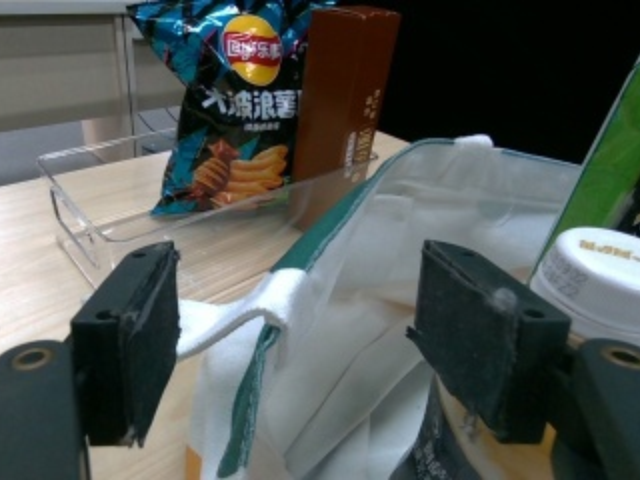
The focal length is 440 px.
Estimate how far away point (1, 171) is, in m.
1.886
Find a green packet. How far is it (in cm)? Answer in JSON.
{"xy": [631, 193], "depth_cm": 14.7}
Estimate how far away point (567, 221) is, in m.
0.165
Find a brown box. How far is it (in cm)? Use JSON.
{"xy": [353, 31], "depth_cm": 30.8}
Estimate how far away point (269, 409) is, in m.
0.250
